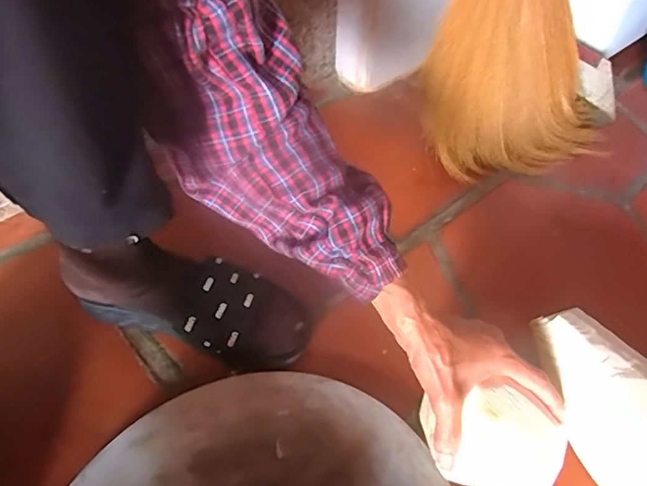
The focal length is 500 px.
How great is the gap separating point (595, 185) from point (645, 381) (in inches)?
14.18

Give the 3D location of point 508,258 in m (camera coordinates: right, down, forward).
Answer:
(0.227, 0.018, 0.584)

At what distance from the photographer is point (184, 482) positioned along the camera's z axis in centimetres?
41.6

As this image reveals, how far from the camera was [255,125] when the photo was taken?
1.088ft

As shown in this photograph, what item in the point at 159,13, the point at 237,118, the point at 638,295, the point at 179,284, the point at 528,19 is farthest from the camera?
the point at 528,19

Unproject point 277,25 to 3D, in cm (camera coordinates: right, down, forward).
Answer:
(-2.8, -14.2, 33.3)

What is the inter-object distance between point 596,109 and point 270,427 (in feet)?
2.193

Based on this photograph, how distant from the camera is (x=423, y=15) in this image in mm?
702

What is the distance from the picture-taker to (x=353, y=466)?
1.365 ft

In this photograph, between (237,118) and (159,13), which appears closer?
(159,13)

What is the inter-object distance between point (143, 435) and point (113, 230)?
22.2 centimetres

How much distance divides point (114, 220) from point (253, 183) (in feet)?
0.319

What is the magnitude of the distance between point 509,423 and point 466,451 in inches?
1.54

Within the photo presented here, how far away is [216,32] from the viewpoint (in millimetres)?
290

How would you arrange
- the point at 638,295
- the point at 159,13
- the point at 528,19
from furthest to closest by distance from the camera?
the point at 528,19 → the point at 638,295 → the point at 159,13

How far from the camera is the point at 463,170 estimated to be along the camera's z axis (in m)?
0.644

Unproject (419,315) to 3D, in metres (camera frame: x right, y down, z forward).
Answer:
(0.072, 0.053, 0.359)

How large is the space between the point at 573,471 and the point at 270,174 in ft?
1.119

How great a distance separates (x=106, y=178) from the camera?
0.266m

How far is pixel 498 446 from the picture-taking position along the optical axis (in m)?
0.358

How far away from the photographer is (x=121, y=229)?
295mm

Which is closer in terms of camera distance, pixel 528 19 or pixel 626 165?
pixel 528 19

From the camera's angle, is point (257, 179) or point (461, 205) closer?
point (257, 179)
